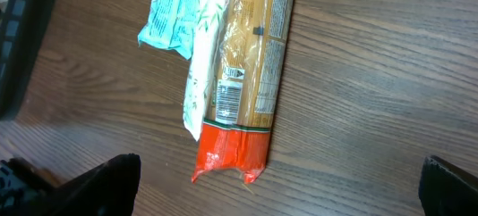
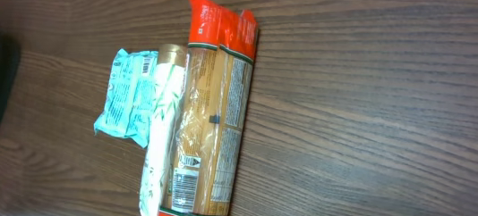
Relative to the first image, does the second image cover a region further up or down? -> Up
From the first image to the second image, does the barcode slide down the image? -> Yes
